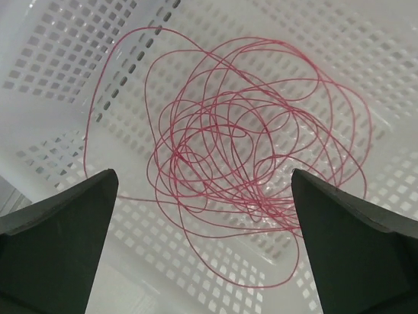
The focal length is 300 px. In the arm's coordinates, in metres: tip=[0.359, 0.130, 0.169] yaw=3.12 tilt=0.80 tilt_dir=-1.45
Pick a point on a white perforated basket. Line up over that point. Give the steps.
White perforated basket: at (52, 46)
Going straight down, the gripper lands at: (226, 144)
Offset right in the picture ≈ -0.142 m
Offset up in the picture ≈ 0.087 m
Picture right, in the arm's axes = (cos(yaw), sin(yaw)) = (cos(3.12), sin(3.12)) = (-1.000, 0.022)
Picture up, in the arm's axes = (-sin(yaw), cos(yaw)) = (-0.022, -1.000)
Move = offset right × picture right + offset up × picture up = -0.142 × (-1.000, 0.022) + 0.087 × (-0.022, -1.000) = (0.140, -0.090) m
New position = tip + move = (0.359, 0.130) + (0.140, -0.090) = (0.499, 0.040) m
Length of the move = √(0.140² + (-0.090)²) = 0.166 m
Lined up before moving (within 0.02 m)? 0.166 ≥ 0.02, so no
